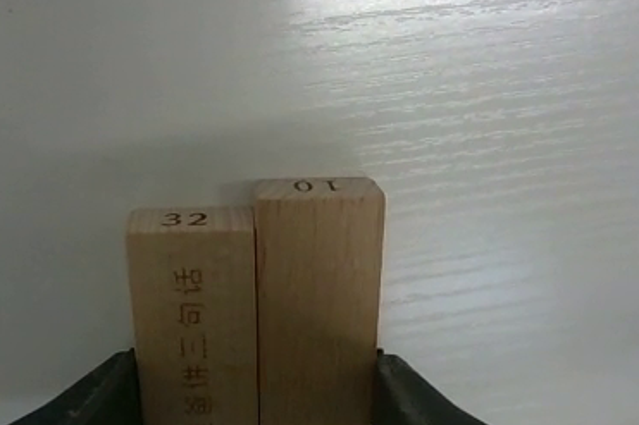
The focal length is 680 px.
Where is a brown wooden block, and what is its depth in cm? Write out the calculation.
Position in the image: (190, 255)
Edge pixels: (140, 372), (256, 370)
Span in the image = √((256 − 140)² + (372 − 370)²) = 116 px
Real span ≈ 2.3 cm
Distance from the camera = focal length × real span ÷ span in the image = 680 × 2.3 ÷ 116 = 13.5 cm
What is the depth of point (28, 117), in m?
0.127
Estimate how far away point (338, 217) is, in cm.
12.2
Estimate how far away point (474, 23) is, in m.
0.128
